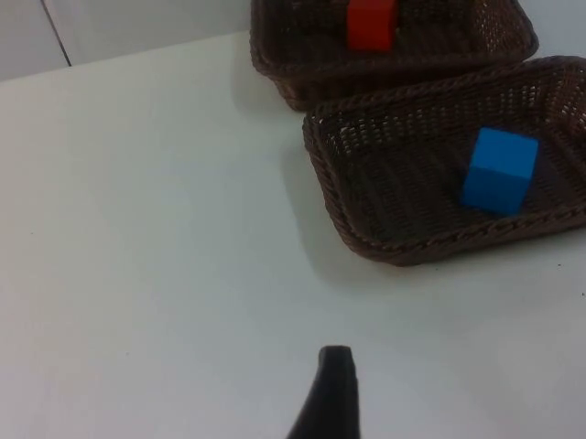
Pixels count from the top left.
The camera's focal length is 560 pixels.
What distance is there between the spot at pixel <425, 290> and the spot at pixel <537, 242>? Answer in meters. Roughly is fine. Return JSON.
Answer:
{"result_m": 0.11}
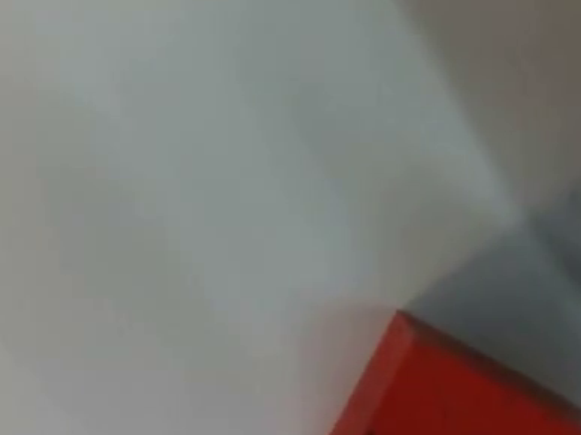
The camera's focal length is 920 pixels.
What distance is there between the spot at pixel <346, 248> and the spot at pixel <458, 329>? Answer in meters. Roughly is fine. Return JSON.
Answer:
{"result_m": 0.03}
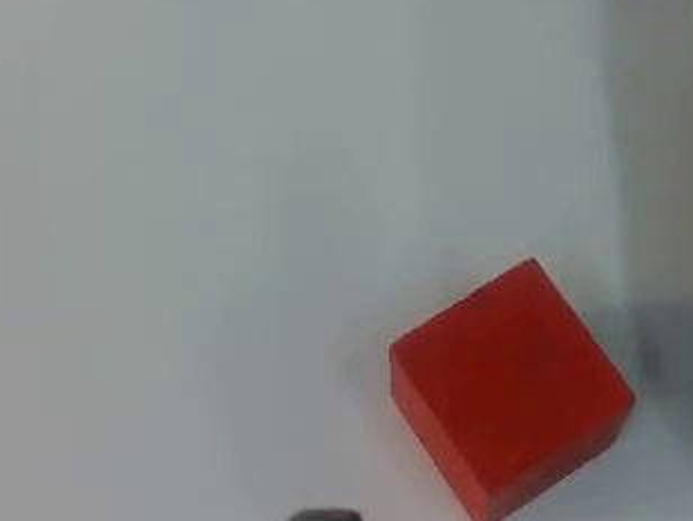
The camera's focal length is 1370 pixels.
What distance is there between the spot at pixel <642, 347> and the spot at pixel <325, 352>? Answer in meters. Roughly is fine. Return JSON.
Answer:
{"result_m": 0.10}
